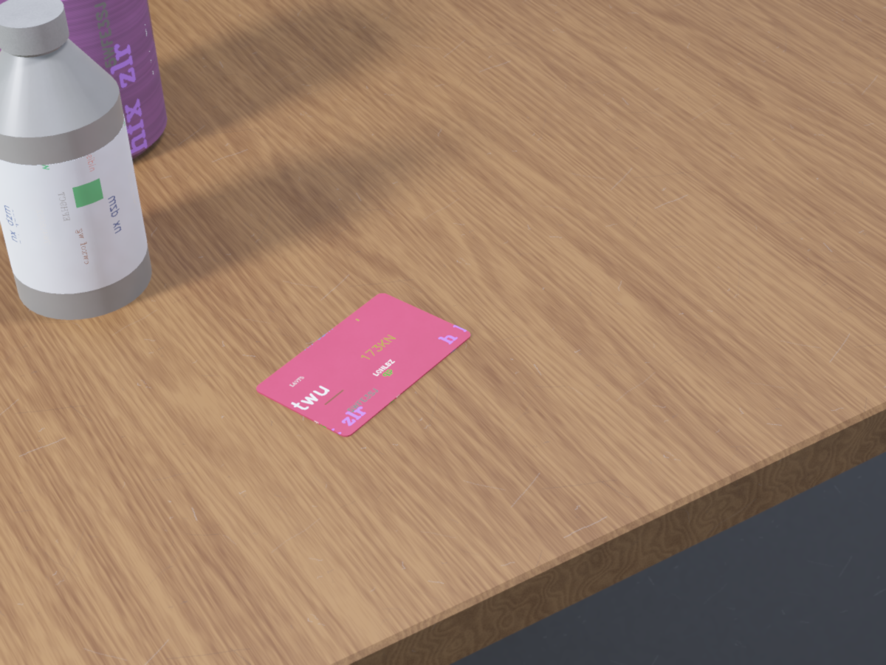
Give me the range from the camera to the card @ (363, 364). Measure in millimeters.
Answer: 748
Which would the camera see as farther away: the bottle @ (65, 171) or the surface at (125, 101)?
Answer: surface at (125, 101)
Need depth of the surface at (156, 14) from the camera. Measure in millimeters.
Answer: 1017
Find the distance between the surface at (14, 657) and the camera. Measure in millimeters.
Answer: 624
